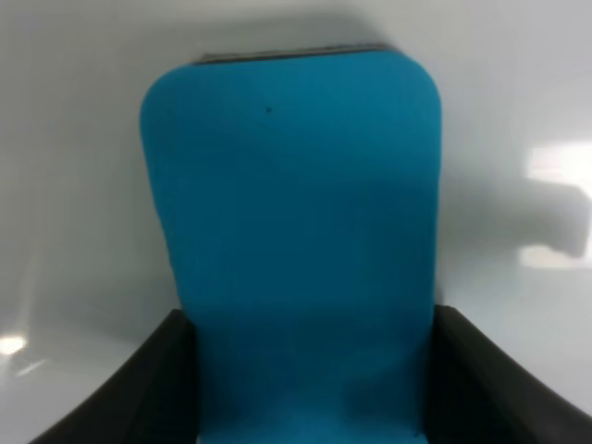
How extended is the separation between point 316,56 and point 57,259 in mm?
72

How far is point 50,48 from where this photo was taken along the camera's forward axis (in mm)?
111

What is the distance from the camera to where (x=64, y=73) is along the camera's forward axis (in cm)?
11.2

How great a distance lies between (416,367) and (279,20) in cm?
7.5

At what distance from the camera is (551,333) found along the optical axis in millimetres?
124

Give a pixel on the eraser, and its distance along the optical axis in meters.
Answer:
(297,203), 0.108 meters

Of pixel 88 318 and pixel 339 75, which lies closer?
pixel 339 75

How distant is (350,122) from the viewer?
103mm

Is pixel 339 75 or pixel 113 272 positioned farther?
pixel 113 272

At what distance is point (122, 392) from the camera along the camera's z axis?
0.097 m

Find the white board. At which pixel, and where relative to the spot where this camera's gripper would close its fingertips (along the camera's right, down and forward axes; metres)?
(64, 139), offset (-0.050, -0.047, -0.004)

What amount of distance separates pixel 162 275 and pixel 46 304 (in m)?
0.028

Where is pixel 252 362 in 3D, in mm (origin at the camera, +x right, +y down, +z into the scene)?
(-10, 30, 120)

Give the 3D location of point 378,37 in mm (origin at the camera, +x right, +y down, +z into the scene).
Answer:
(15, -35, 107)

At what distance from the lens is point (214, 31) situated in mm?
108

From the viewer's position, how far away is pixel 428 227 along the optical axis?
0.109 m

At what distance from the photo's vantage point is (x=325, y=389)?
0.121m

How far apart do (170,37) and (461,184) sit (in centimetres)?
6.4
